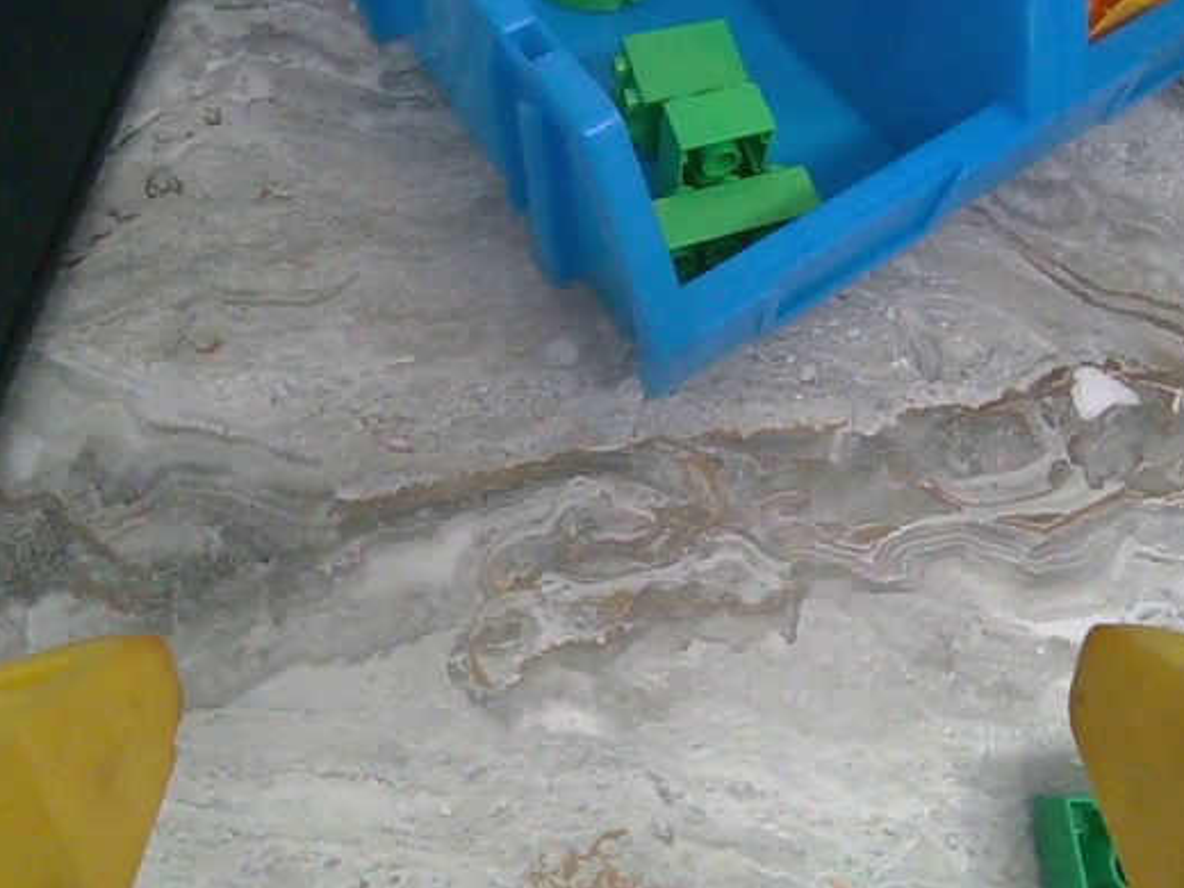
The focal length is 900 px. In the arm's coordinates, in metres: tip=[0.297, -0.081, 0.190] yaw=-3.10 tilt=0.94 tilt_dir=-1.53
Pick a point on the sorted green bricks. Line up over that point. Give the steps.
Sorted green bricks: pixel (700, 140)
Where the gripper would land: (621, 770)
Offset right in the picture ≈ 0.025 m
Offset up in the picture ≈ 0.176 m
Picture right, in the arm's axes = (cos(yaw), sin(yaw)) = (cos(-3.10), sin(-3.10)) = (-0.999, -0.042)
Picture up, in the arm's axes = (-sin(yaw), cos(yaw)) = (0.042, -0.999)
Move = offset right × picture right + offset up × picture up = 0.025 × (-0.999, -0.042) + 0.176 × (0.042, -0.999) = (-0.018, -0.177) m
New position = tip + move = (0.297, -0.081) + (-0.018, -0.177) = (0.279, -0.258) m
Length of the move = √((-0.018)² + (-0.177)²) = 0.178 m
Lined up before moving (within 0.02 m)? 0.178 ≥ 0.02, so no
